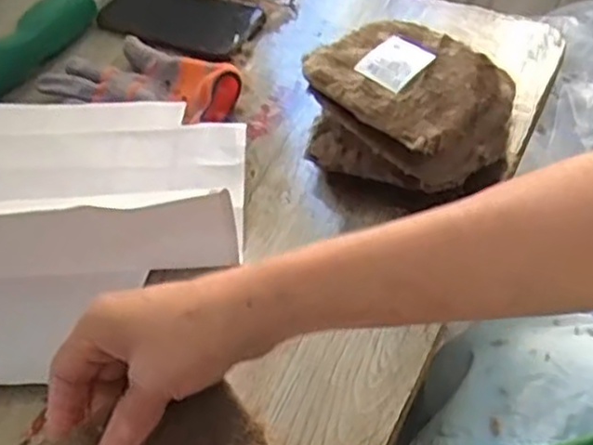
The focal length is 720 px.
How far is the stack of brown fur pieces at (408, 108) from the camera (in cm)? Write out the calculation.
Opposite edges: (307, 87), (515, 87)
Actual size ~ 15.3 cm
Apparent size = 515 - 307 = 208 px
Depth = focal length * actual size / apparent size = 720 * 15.3 / 208 = 53.0 cm
